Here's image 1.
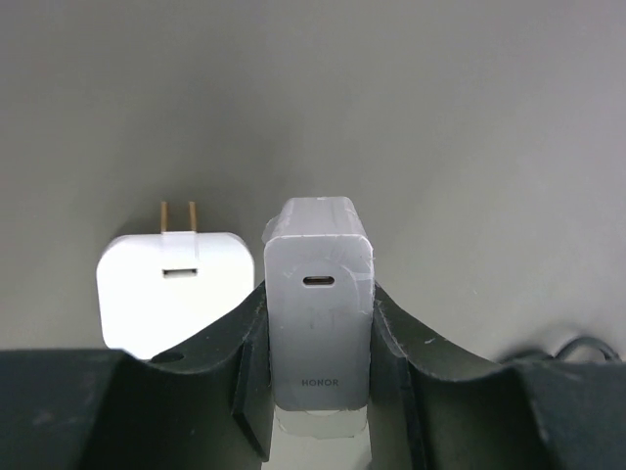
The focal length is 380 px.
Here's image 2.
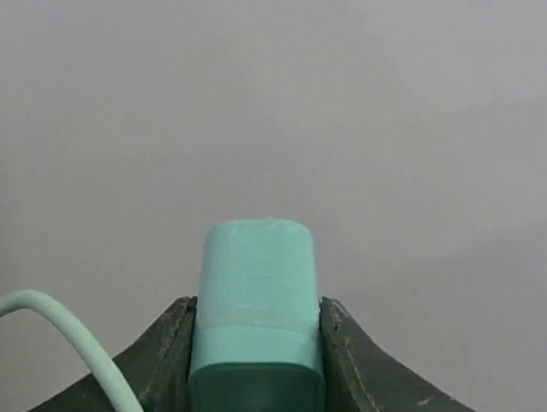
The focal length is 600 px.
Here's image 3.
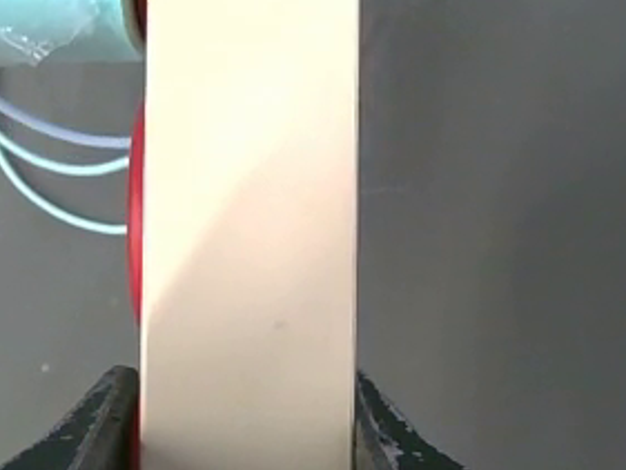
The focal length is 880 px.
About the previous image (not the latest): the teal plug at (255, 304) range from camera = 5 inches
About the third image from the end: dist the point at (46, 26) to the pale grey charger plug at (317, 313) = 6 inches
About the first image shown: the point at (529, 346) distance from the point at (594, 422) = 12 inches
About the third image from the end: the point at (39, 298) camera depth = 7 inches
